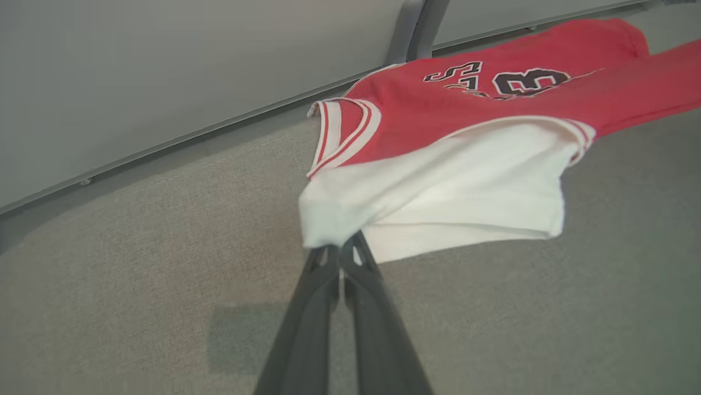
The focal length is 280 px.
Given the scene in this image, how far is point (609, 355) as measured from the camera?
24.2cm

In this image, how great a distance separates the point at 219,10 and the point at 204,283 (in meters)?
0.35

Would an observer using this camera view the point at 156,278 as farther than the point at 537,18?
No

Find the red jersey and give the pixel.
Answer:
[465, 124]

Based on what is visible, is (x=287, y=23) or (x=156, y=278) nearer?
(x=156, y=278)

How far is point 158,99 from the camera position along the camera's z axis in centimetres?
43.0

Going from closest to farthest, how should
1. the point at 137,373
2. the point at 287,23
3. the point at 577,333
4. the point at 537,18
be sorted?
the point at 137,373, the point at 577,333, the point at 287,23, the point at 537,18

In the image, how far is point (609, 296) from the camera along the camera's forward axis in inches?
10.03

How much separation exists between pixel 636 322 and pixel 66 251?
1.688 ft

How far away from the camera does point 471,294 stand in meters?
0.24

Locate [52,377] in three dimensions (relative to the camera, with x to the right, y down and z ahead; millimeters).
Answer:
(-225, 136, 191)

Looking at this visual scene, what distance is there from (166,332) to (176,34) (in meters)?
0.37

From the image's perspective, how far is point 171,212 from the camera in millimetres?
234

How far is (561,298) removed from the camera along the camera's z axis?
0.25 m

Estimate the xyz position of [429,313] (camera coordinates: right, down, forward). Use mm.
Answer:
(64, 95, 229)

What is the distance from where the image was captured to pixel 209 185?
245 millimetres

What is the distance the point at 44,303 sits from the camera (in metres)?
0.20
